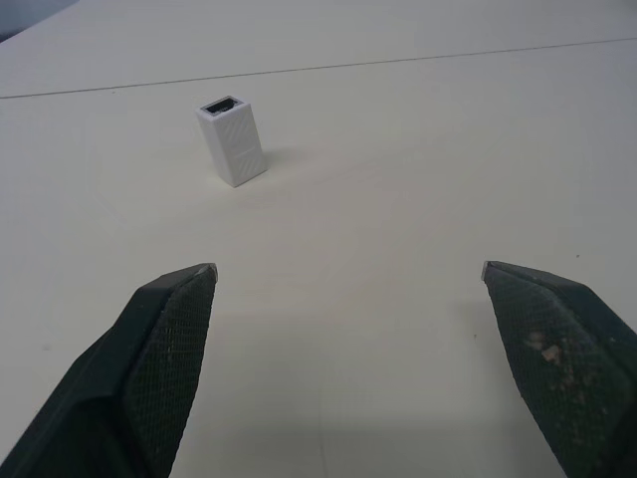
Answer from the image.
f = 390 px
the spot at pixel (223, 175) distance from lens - 7.4 inches
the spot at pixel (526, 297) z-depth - 3.2 inches
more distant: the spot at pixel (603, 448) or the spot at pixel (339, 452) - the spot at pixel (339, 452)
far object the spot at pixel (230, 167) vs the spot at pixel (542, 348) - the spot at pixel (230, 167)
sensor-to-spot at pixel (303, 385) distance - 4.3 inches
